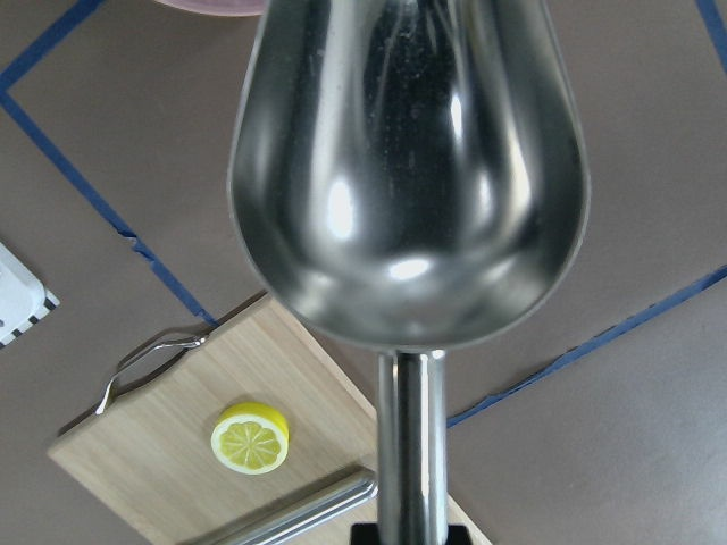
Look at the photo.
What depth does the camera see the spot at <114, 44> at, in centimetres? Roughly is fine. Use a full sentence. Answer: The spot at <114, 44> is at a depth of 33 cm.
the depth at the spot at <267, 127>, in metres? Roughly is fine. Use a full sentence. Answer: The camera sees the spot at <267, 127> at a depth of 0.14 m.
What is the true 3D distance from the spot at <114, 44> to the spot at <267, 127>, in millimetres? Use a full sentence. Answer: The actual distance between the spot at <114, 44> and the spot at <267, 127> is close to 252 mm.
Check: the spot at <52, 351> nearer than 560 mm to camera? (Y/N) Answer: Y
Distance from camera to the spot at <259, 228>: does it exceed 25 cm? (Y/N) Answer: N
